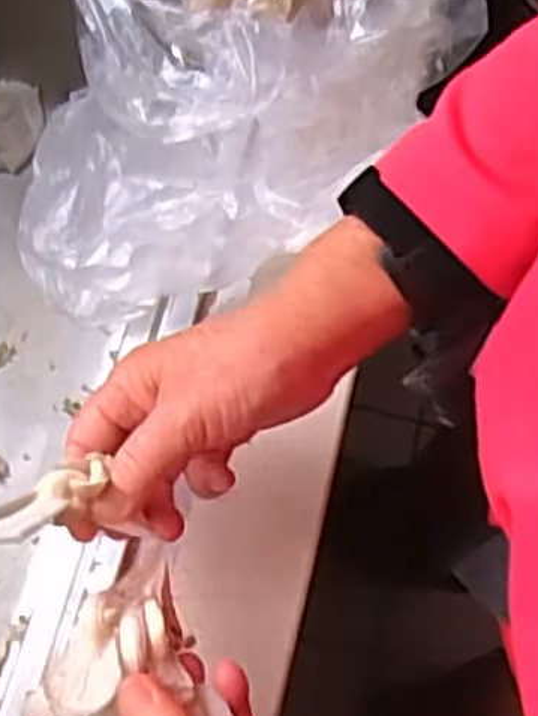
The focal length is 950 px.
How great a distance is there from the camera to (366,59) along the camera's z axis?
1.614 ft

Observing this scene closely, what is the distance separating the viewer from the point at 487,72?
1.223 feet

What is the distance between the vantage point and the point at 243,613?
1.565 ft

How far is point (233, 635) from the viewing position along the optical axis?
474 mm

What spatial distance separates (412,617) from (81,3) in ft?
2.824

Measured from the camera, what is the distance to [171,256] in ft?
1.579

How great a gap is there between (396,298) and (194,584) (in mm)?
189

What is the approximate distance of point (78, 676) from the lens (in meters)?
0.375

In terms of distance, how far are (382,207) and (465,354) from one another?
7.1cm

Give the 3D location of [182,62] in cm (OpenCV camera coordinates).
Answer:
(-4.7, -16.0, 49.9)

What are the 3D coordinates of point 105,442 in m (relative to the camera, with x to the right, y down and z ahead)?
(-0.070, 0.035, 0.410)

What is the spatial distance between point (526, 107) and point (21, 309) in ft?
1.447

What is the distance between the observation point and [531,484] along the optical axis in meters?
0.305

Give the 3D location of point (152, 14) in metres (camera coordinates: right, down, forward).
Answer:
(-0.063, -0.184, 0.491)

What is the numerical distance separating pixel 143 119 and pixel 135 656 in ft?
0.857

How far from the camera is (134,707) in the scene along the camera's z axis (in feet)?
1.184

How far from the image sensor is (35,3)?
628 mm

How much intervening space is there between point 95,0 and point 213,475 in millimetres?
263
